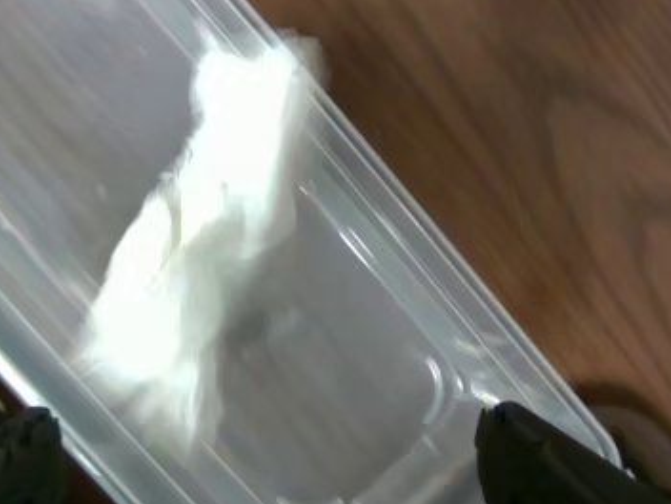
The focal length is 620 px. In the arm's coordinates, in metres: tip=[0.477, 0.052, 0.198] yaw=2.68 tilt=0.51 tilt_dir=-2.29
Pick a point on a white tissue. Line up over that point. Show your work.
White tissue: at (212, 224)
Spot straight below the gripper: (203, 305)
Error right in the picture ≈ 0.005 m
Error up in the picture ≈ 0.038 m
Picture right, in the arm's axes = (cos(yaw), sin(yaw)) = (cos(2.68), sin(2.68)) = (-0.895, 0.445)
Picture up, in the arm's axes = (-sin(yaw), cos(yaw)) = (-0.445, -0.895)
Move = error right · picture right + error up · picture up = 0.005 · (-0.895, 0.445) + 0.038 · (-0.445, -0.895) = (-0.021, -0.032) m
Goal = tip + move = (0.477, 0.052) + (-0.021, -0.032) = (0.456, 0.020) m
Distance to move = √((-0.021)² + (-0.032)²) = 0.038 m
Lined up already (within 0.02 m)? 0.038 ≥ 0.02, so no
